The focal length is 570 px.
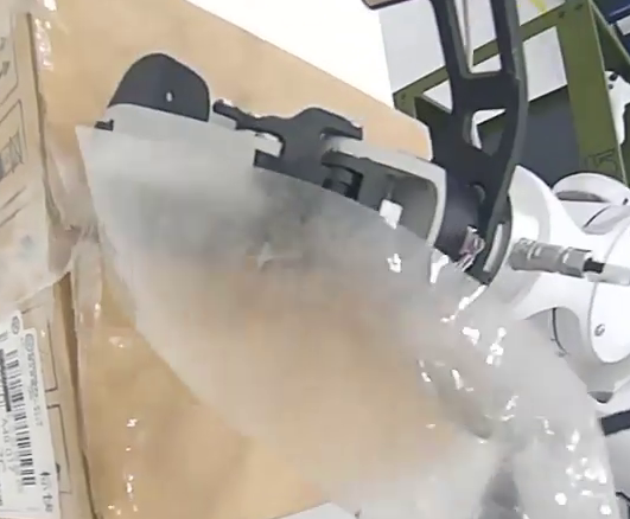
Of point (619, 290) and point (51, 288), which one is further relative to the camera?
point (619, 290)

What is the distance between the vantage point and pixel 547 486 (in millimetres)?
98

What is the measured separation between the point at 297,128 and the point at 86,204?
8.2 cm

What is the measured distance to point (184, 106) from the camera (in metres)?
0.198

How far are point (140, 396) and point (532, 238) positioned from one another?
0.175 m

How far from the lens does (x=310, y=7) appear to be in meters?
0.733

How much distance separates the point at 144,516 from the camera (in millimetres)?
190

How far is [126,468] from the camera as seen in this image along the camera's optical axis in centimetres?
19.0

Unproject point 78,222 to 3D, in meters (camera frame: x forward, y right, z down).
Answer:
(0.209, -0.086, -0.015)

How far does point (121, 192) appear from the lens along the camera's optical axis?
0.178m

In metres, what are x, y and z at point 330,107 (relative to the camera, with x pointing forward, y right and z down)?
(0.373, 0.008, -0.088)

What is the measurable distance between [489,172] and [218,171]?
0.127 m

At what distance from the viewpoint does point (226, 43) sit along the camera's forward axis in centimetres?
31.0

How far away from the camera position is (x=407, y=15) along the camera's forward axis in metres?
2.629

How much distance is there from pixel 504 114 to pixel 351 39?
22.42 inches

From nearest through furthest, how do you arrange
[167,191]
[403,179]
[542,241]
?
[167,191] → [403,179] → [542,241]

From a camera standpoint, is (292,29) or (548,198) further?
(292,29)

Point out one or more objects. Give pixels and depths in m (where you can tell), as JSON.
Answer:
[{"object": "box", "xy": [8, 171], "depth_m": 0.222}, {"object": "tape strip", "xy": [317, 350]}]
